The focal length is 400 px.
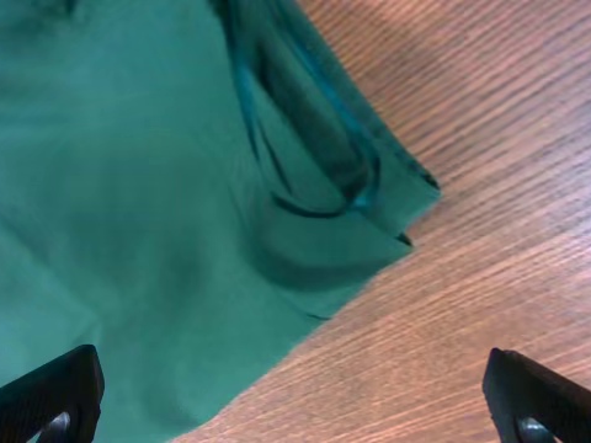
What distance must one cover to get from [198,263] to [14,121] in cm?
9.3

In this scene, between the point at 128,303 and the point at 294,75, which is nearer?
the point at 294,75

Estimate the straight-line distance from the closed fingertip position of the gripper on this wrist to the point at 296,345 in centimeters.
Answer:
7.5

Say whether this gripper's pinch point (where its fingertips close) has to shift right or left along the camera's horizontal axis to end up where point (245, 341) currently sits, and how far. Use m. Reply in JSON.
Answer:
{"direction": "left", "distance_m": 0.023}

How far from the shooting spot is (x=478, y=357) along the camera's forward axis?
0.15 m

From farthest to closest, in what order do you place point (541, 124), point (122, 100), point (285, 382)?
point (285, 382) > point (122, 100) > point (541, 124)

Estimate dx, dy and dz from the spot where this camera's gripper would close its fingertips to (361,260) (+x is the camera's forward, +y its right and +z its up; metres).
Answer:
(0.056, 0.023, 0.020)

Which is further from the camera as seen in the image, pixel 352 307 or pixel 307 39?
pixel 352 307

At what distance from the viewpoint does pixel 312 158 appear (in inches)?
5.60

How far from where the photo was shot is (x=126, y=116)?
0.493ft

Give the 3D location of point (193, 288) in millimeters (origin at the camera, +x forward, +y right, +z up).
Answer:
(168, -42, -28)

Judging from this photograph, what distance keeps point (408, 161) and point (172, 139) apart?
86mm

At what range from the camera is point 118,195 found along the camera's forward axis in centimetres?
16.1

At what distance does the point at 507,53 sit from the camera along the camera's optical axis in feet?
0.40

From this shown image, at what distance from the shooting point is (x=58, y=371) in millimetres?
78

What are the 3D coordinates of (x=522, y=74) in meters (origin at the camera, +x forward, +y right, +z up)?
(0.122, 0.071, 0.046)

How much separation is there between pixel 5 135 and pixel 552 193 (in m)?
0.21

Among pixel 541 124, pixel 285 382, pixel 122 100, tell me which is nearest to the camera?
pixel 541 124

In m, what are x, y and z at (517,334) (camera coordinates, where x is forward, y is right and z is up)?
(0.149, 0.084, -0.043)

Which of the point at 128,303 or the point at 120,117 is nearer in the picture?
the point at 120,117

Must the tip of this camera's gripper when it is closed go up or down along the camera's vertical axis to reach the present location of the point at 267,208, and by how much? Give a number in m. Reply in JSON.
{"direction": "up", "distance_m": 0.039}

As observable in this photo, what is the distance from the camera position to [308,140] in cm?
14.1

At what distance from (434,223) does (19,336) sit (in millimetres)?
200

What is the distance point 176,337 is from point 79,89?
0.11 metres

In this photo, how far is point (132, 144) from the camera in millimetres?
153

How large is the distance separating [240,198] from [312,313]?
5.4cm

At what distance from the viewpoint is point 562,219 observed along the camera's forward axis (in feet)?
0.44
